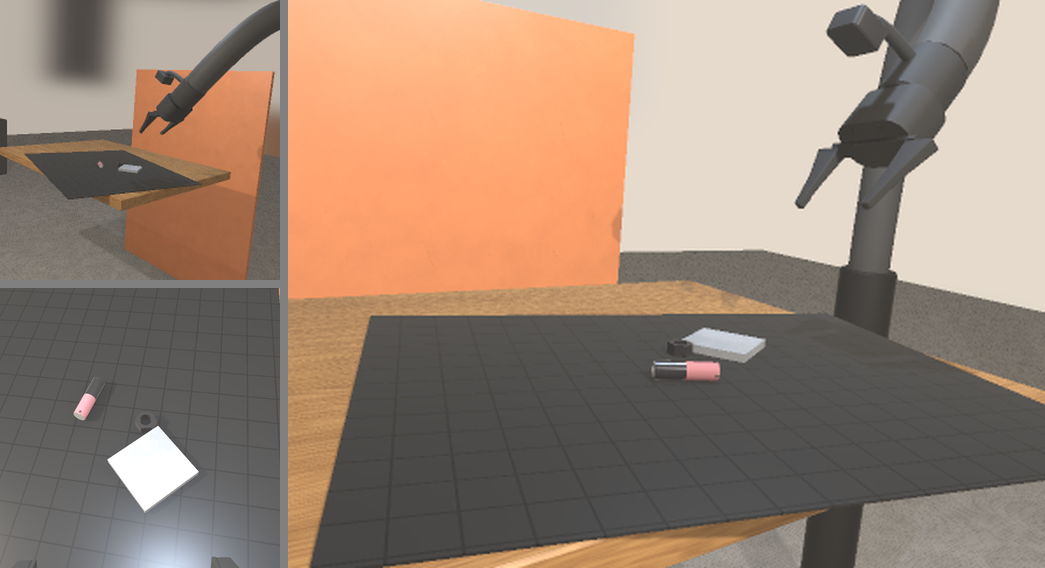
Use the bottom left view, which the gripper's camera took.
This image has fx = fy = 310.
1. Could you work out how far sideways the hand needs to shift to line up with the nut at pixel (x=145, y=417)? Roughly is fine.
Just about 23 millimetres right.
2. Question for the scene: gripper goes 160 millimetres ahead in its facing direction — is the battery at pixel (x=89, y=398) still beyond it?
Yes
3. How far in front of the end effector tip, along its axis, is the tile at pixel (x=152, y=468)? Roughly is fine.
Looks like 156 millimetres.
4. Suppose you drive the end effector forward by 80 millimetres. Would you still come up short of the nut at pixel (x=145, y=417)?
Yes
